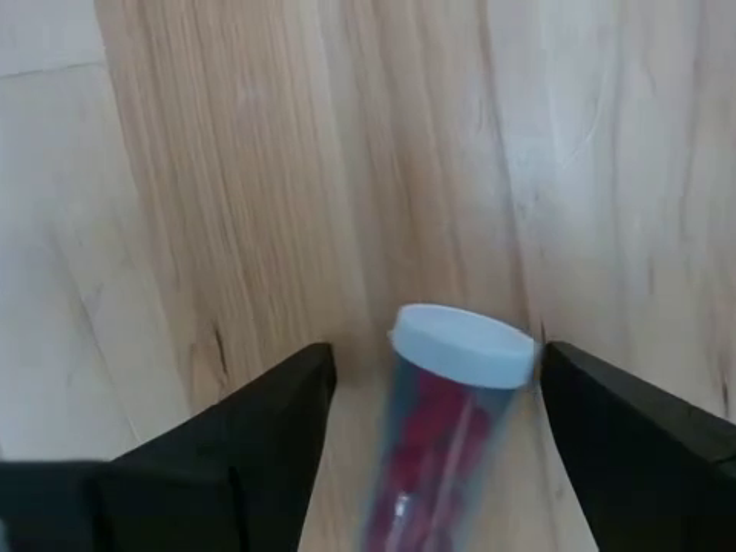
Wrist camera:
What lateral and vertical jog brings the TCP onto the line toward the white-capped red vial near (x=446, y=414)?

right by 0.1 centimetres and down by 0.6 centimetres

